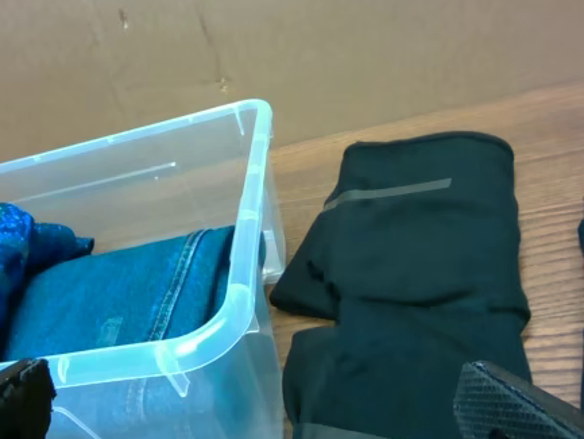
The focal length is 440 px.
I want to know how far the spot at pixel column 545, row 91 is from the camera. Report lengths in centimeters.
58.5 cm.

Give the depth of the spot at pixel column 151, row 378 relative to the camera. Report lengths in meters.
0.168 m.

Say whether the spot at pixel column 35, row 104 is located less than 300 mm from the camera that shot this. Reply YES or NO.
NO.

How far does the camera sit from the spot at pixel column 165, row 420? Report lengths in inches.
7.5 in.

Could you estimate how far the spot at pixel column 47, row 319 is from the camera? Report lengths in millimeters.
288 mm.

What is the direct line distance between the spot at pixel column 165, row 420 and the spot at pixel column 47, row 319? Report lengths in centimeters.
15.0 cm.

